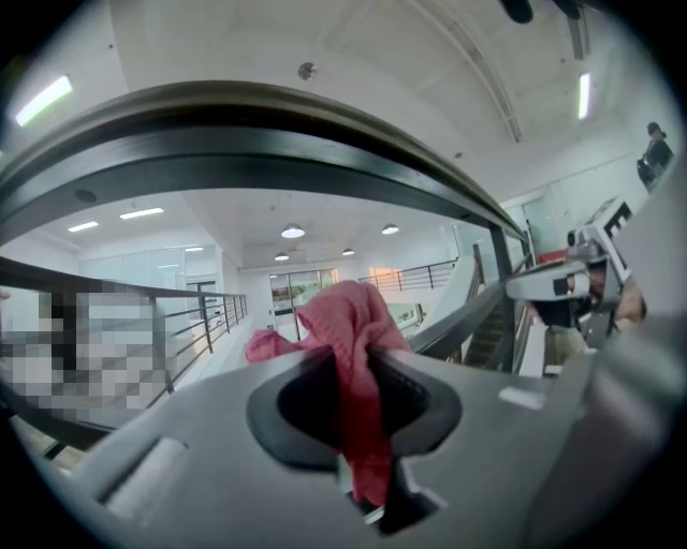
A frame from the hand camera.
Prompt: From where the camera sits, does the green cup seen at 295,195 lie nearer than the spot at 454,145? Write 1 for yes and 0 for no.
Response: not in the image

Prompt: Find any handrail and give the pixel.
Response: 269,141

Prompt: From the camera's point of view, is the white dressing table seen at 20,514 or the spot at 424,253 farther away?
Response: not visible

